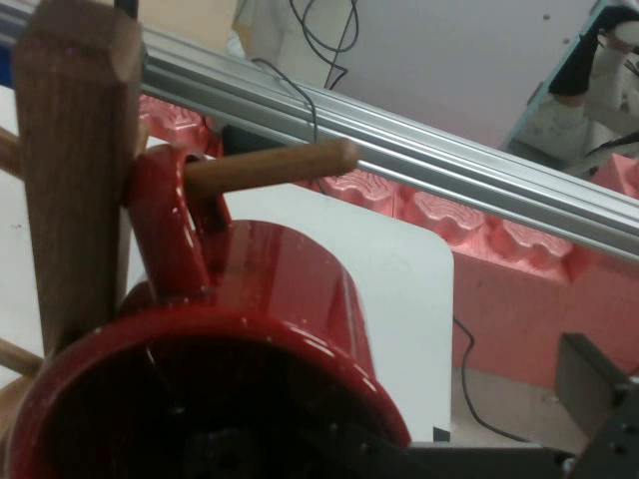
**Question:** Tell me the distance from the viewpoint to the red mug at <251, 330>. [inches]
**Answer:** 5.0 in

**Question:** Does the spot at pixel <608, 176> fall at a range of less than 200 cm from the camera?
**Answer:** Yep

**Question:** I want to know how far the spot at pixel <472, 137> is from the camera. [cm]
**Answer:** 94.1 cm

